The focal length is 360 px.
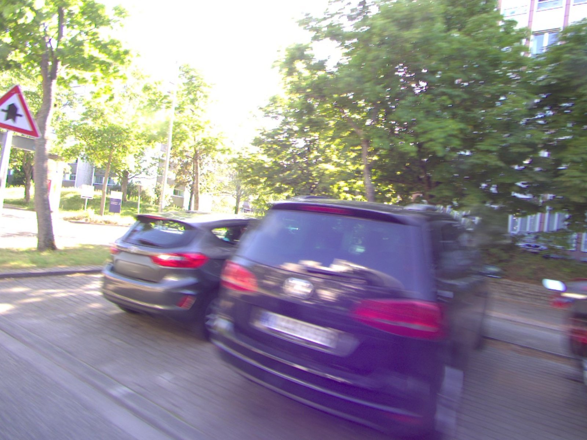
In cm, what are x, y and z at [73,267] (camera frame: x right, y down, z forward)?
(-432, 91, 737)

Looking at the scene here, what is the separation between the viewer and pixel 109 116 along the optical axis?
85.8 feet

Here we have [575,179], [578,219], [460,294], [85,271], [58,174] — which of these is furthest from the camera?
[58,174]

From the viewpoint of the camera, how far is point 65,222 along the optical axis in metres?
23.7

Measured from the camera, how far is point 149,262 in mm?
4178

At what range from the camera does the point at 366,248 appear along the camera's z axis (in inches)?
89.6

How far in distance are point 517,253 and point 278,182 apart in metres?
8.87

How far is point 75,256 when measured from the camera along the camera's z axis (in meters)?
8.25

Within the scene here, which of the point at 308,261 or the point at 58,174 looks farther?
the point at 58,174

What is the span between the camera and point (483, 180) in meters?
11.4

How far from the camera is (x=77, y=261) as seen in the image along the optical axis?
771 centimetres

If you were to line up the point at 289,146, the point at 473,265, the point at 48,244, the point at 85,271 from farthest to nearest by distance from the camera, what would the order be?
the point at 289,146 → the point at 48,244 → the point at 85,271 → the point at 473,265

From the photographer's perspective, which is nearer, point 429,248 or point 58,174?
point 429,248

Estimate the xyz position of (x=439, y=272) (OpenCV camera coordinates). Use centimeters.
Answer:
(99, 34, 238)

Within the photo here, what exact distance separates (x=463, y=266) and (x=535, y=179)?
28.6 feet

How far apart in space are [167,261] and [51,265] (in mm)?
4486

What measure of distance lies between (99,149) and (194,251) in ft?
73.0

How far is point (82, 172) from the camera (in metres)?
63.8

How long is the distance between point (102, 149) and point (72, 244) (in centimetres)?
1445

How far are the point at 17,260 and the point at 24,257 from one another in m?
0.38

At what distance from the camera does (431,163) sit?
12.1 m

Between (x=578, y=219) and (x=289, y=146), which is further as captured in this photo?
(x=289, y=146)

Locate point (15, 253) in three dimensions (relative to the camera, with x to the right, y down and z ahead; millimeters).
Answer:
(-6141, 712, 8344)
